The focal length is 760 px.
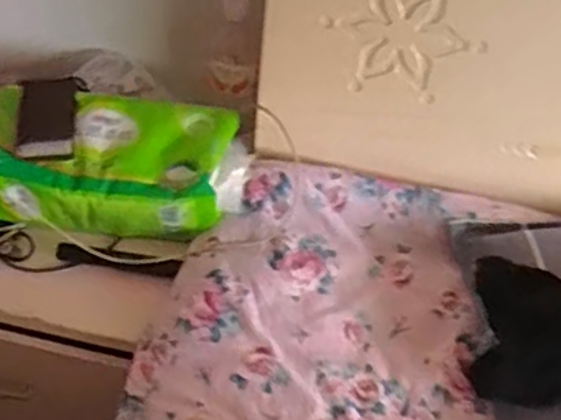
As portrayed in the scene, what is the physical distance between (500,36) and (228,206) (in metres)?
0.359

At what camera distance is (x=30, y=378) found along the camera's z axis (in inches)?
36.41

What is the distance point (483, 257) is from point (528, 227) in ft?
0.223

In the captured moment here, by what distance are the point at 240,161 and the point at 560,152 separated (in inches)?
14.68

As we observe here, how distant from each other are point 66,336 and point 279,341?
0.821 feet

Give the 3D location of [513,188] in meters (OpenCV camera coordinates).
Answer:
(0.279, -0.025, 0.914)

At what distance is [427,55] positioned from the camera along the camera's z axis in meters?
0.832

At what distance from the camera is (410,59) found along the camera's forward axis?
83.7cm

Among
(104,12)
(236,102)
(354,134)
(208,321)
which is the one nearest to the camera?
(208,321)

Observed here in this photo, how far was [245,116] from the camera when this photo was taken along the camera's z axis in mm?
1013

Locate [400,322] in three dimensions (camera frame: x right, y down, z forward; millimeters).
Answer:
(133, 125, 848)

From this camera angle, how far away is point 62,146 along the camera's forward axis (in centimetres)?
88.4

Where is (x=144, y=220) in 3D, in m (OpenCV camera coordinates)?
(-0.163, 0.012, 0.910)

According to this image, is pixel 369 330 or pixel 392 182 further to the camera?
pixel 392 182

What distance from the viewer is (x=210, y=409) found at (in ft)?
2.510

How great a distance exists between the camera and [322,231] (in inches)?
35.72

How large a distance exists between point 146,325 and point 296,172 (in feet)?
0.829

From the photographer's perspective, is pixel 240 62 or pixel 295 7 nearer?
pixel 295 7

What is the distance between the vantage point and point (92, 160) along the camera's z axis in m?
0.915

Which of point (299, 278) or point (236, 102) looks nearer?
point (299, 278)

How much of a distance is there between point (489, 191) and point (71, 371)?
1.781 ft

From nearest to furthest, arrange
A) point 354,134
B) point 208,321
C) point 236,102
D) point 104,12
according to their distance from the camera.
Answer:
point 208,321, point 354,134, point 236,102, point 104,12

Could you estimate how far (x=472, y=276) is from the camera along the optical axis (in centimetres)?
86.7
